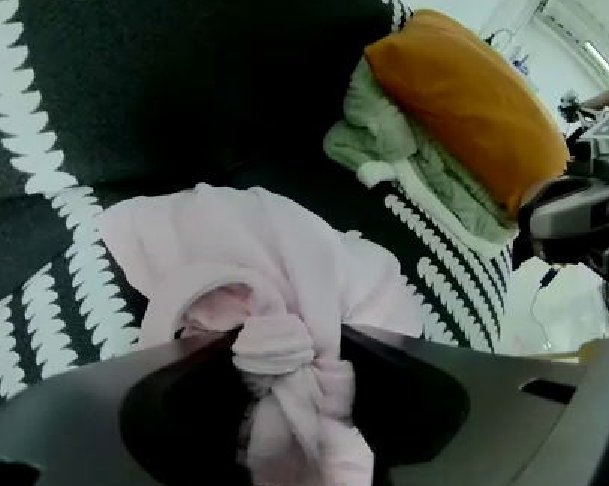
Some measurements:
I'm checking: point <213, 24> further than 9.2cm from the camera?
Yes.
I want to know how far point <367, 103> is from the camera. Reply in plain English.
The camera is separated from point <367, 103> by 30.6cm.
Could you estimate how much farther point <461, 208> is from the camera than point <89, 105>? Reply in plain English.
Point <461, 208> is more remote from the camera than point <89, 105> by 25.5cm.
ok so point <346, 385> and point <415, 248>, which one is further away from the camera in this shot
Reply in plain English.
Looking at point <346, 385> and point <415, 248>, the one further back is point <415, 248>.
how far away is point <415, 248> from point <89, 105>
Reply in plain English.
A string stretched from point <89, 105> to point <415, 248> would measure 41.7cm.
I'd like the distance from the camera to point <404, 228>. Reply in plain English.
In this image, the depth of point <404, 228> is roughly 34.3cm.
